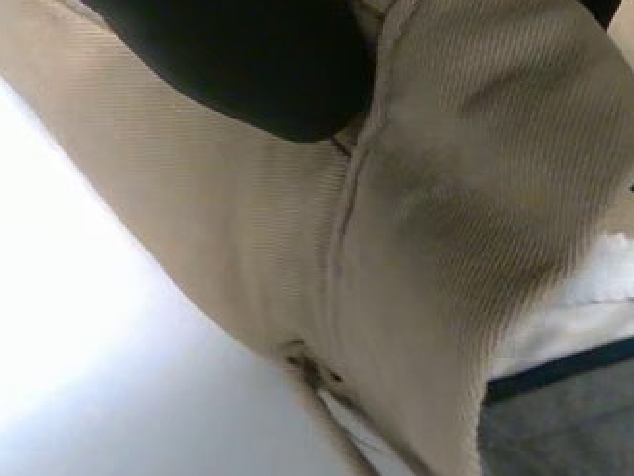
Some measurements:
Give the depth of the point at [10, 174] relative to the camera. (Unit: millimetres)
175 mm
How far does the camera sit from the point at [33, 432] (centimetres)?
16.0 cm
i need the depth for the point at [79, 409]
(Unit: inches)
6.4 in
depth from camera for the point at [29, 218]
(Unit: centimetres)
17.2 cm
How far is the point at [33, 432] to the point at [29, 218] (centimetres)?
4.4 cm
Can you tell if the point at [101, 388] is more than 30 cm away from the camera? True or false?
false
